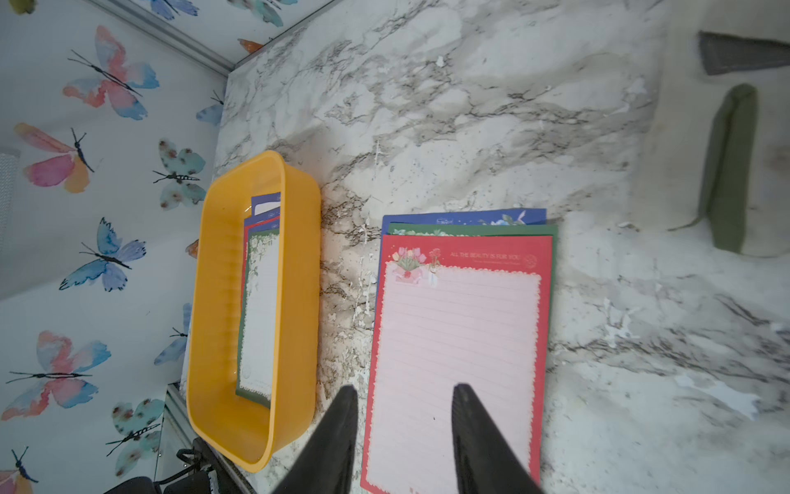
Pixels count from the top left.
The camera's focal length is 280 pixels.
From the wrist camera's point of view, how high or low is the yellow plastic tray seen at (237, 426) relative to the gripper's aim in centimetres? Use signs: + is up. -29.5
What direction, left or right, puts the gripper in line with the stationery paper seen at (465, 290)? right
Teleop check — nudging the hand 20 cm forward, would it still be short of the stationery paper seen at (465, 290)? no
Give me the side offset to the yellow plastic tray seen at (237, 426), measured from the fingertips. (Unit: centimetres) Positive means right. -22.5
Along the line the hand is pointing, how far ahead of the fingertips does the yellow plastic tray seen at (237, 426) lie in centimetres? 17.5
